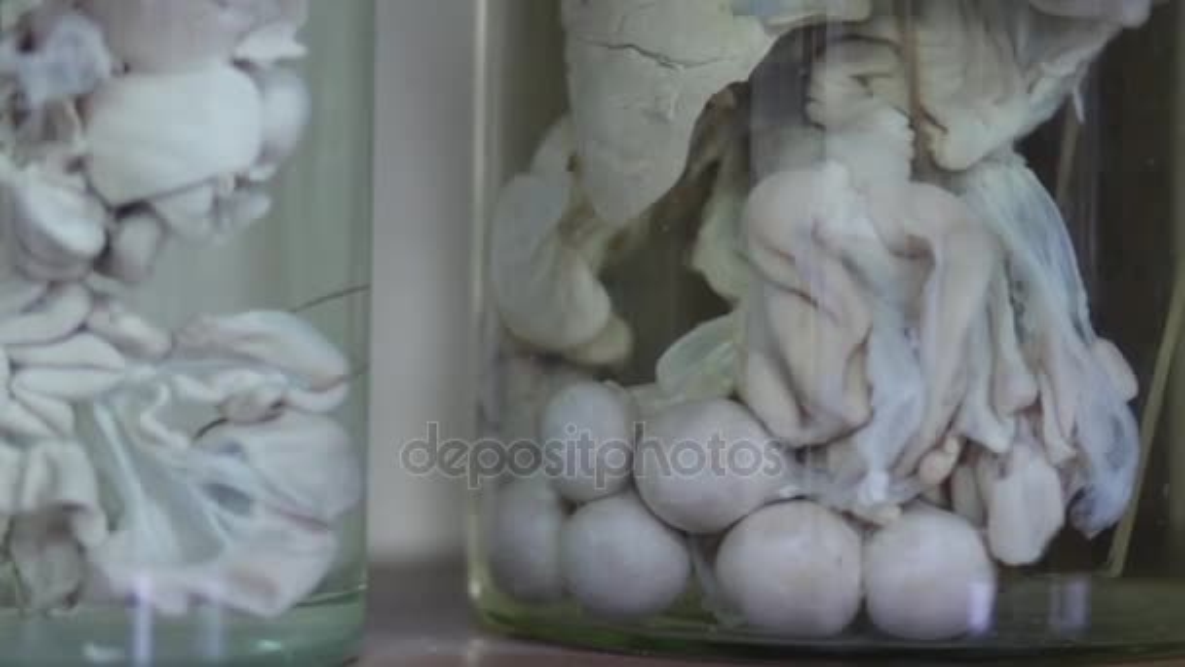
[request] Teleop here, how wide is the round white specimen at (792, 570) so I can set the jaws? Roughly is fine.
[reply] 0.03 m
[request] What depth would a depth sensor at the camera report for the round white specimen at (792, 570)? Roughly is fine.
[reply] 0.58 m
